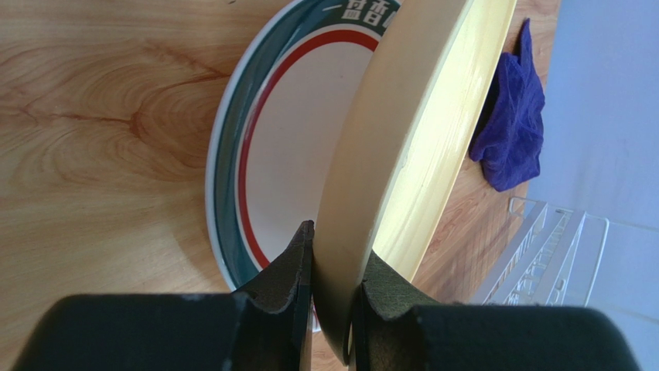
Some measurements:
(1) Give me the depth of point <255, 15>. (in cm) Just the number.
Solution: 15.2
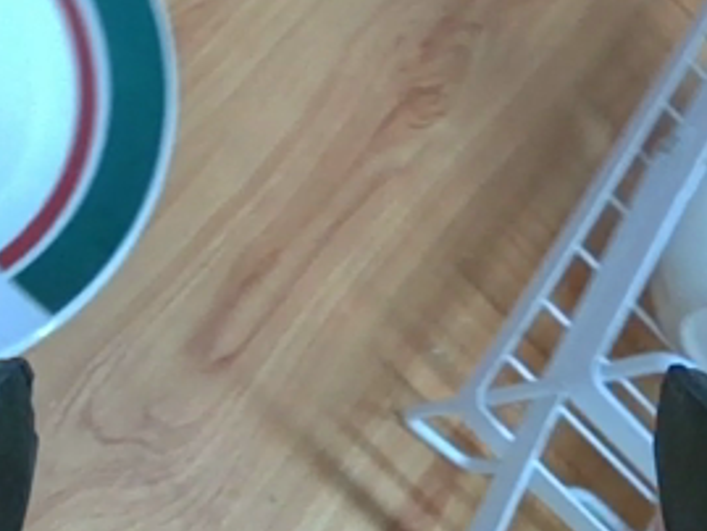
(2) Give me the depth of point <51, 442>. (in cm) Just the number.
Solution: 33.9
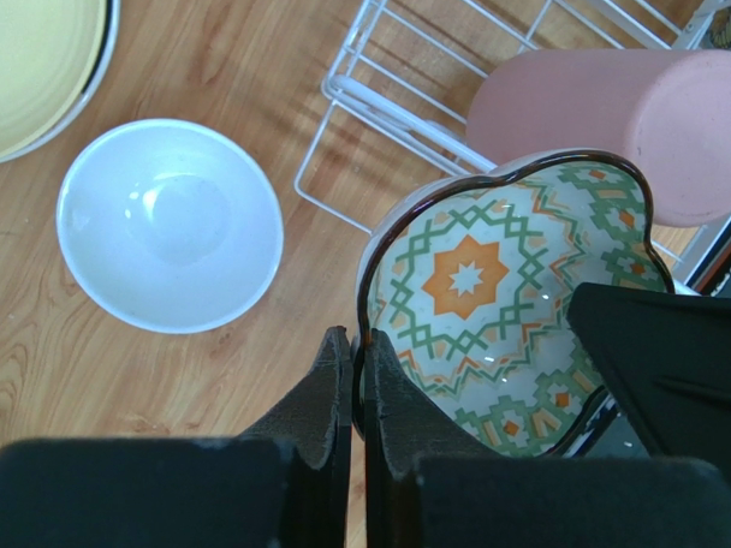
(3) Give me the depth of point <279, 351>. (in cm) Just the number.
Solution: 36.8
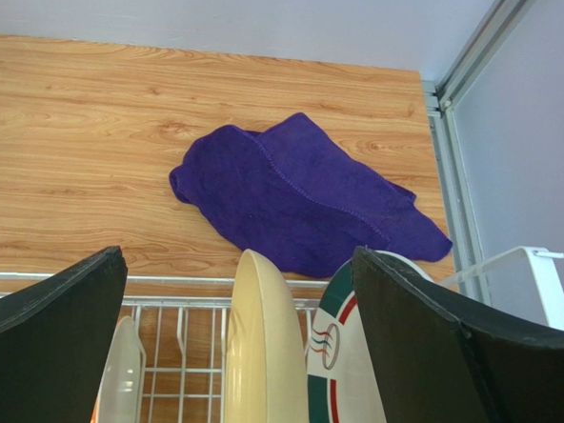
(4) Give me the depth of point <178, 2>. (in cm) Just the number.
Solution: 54.1
